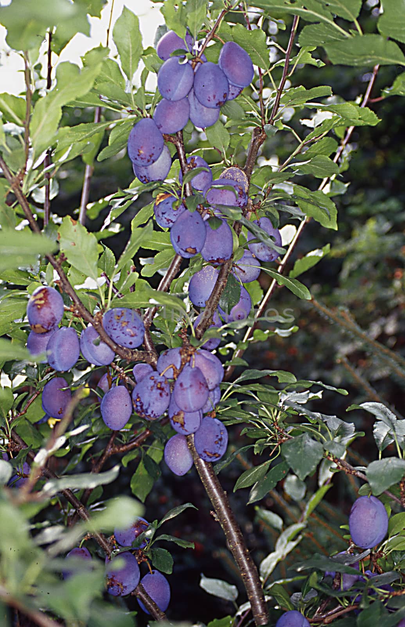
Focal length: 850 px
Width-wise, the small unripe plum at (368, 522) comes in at 32 millimeters.
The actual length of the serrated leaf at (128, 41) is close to 62 millimeters.
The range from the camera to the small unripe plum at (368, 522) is 695 millimeters.
